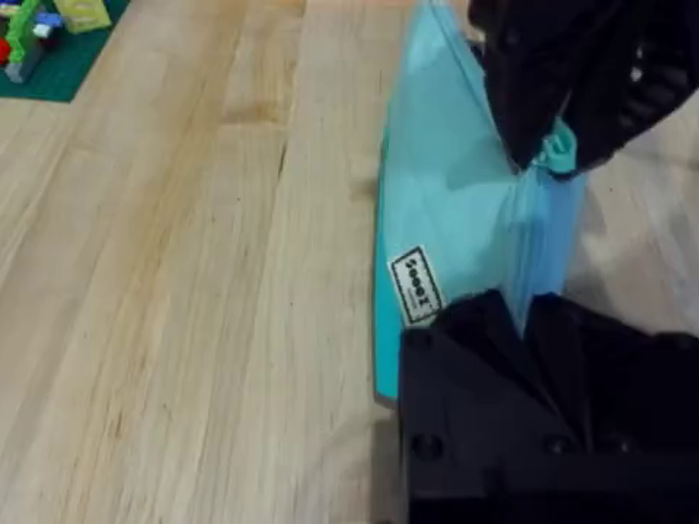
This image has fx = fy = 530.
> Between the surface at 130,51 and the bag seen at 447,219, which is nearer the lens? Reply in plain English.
Between the bag seen at 447,219 and the surface at 130,51, the one more in the foreground is the bag seen at 447,219.
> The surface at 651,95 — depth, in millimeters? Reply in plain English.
From the viewpoint of this photo, the surface at 651,95 is 182 millimeters away.
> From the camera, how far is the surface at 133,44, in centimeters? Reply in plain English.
Along the camera's viewing axis, the surface at 133,44 is 40.6 centimeters out.
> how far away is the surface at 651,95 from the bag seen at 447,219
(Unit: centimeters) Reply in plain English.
distance from the bag seen at 447,219 to the surface at 651,95 is roughly 8.6 centimeters
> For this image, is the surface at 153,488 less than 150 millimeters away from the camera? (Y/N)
N.
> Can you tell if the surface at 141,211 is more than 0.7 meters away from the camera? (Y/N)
N.
